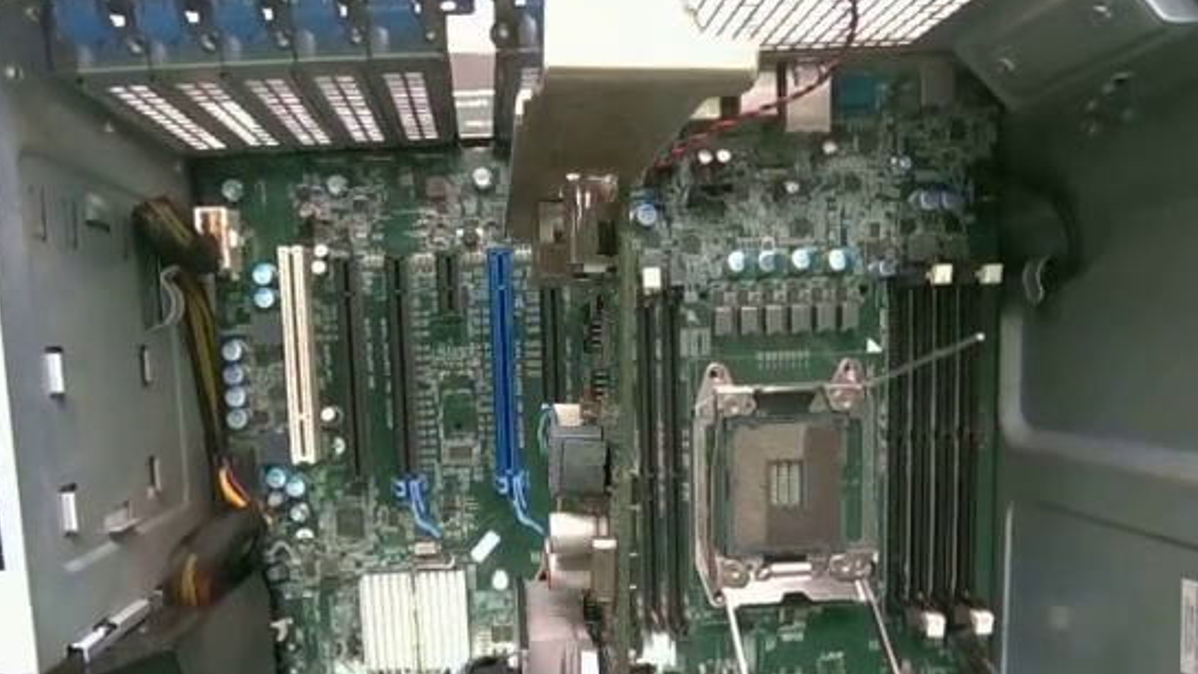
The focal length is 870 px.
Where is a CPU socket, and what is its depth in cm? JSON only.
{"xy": [784, 451], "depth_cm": 35.7}
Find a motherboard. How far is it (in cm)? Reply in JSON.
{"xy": [804, 332], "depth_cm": 35.4}
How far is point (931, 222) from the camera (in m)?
0.350
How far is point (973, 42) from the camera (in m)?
0.285
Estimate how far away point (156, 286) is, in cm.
30.6
